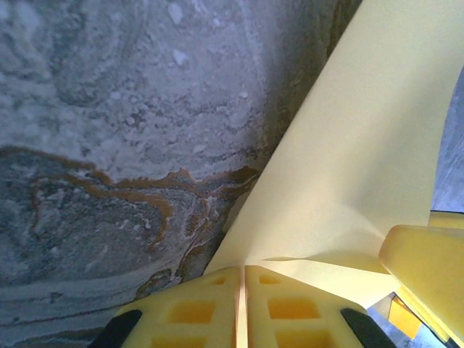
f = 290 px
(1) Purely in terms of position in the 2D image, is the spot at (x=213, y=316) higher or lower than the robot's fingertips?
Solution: lower
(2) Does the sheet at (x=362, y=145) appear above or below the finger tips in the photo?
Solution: above
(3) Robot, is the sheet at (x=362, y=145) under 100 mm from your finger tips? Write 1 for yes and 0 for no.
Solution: 1
